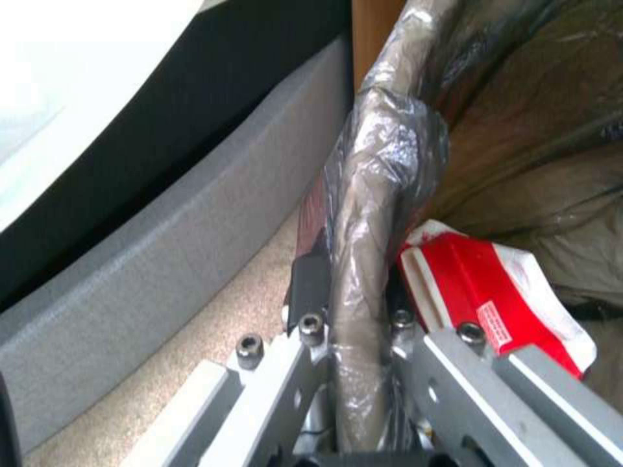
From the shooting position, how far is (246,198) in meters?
0.50

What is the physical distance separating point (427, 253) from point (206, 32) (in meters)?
0.29

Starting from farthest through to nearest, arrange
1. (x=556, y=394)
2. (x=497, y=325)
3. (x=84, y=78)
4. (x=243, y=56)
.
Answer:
(x=243, y=56) → (x=84, y=78) → (x=497, y=325) → (x=556, y=394)

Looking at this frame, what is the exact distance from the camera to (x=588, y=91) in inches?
6.58

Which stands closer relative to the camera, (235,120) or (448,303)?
(448,303)

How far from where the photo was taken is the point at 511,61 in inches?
6.36

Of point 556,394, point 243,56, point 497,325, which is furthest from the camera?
point 243,56

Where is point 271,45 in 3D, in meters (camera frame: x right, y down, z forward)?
(-0.056, -0.199, 0.444)

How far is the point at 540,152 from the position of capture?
7.79 inches

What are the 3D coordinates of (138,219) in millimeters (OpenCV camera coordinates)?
(-220, -15, 401)

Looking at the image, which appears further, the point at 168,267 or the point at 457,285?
the point at 168,267

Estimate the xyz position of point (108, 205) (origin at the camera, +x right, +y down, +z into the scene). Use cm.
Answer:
(-23.6, -2.5, 36.6)

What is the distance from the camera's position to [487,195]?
230 mm

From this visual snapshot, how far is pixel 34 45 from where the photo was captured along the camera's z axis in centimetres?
27.0

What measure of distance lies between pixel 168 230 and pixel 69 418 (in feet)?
0.84

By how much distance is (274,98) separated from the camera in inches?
19.12

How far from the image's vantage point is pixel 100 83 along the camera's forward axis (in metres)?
0.30

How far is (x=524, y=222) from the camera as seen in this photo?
0.757ft

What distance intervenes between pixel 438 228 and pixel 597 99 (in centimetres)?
10.6

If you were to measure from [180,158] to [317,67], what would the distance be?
0.827 ft

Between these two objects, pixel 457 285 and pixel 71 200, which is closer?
pixel 457 285

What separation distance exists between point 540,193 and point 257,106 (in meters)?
0.37

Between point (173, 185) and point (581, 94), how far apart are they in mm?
411
